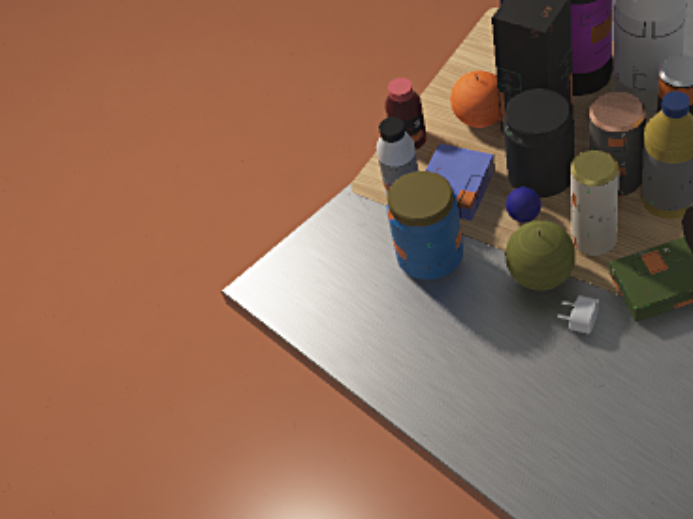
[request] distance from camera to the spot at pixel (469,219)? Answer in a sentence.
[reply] Seen from the camera, the spot at pixel (469,219) lies at a depth of 1.45 meters.
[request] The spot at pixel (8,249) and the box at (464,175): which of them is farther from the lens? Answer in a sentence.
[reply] In terms of distance to the camera, between the spot at pixel (8,249) and the box at (464,175) the larger belongs to the spot at pixel (8,249).
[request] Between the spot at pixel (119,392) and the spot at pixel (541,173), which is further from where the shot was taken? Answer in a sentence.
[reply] Depth comparison of the spot at pixel (541,173) and the spot at pixel (119,392): the farther is the spot at pixel (119,392).
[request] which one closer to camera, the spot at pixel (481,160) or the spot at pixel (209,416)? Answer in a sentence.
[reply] Of the spot at pixel (481,160) and the spot at pixel (209,416), nearest the camera position is the spot at pixel (481,160).
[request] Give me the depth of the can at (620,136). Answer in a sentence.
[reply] The estimated depth of the can at (620,136) from the camera is 1.35 meters.
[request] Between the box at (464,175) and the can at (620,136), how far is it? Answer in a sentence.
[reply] In the real scene, the can at (620,136) and the box at (464,175) are separated by 0.21 meters, point to point.
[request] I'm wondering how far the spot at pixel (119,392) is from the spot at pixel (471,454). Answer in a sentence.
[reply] distance from the spot at pixel (471,454) to the spot at pixel (119,392) is roughly 1.29 meters
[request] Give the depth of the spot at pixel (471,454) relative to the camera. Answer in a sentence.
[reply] The spot at pixel (471,454) sits 1.26 meters from the camera.
